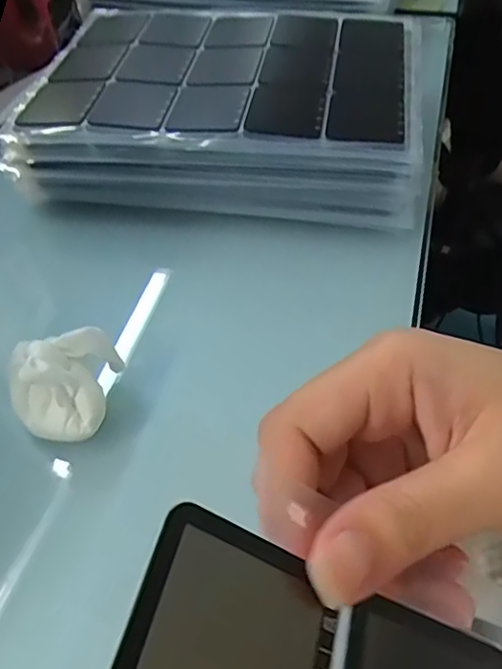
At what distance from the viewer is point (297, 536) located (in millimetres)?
155

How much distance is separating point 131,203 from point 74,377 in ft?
0.557

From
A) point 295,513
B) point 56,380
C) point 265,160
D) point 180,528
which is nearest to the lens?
point 180,528

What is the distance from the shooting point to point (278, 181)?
0.384m

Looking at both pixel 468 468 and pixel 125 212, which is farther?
pixel 125 212

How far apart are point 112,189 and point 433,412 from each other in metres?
0.314

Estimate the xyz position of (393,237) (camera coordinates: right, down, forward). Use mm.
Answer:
(94, -64, 394)

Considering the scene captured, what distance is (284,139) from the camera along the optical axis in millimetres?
372

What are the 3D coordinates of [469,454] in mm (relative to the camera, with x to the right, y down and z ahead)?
(57, 31, 156)

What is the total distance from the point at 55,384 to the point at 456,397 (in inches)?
7.82

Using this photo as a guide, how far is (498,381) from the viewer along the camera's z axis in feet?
0.541

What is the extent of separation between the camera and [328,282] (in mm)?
436

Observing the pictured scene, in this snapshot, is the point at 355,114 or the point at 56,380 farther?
the point at 355,114

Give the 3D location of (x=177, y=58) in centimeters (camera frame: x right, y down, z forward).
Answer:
(-5.6, -21.1, 45.8)

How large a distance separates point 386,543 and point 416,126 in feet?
1.026

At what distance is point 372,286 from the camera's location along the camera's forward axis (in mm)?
430

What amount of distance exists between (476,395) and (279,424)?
0.180 feet

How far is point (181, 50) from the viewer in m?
0.468

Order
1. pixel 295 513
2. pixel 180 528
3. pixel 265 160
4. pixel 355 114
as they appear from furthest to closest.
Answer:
1. pixel 355 114
2. pixel 265 160
3. pixel 295 513
4. pixel 180 528

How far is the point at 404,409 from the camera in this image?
169mm

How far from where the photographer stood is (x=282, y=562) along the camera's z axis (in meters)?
0.143

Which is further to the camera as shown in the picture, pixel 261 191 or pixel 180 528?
pixel 261 191
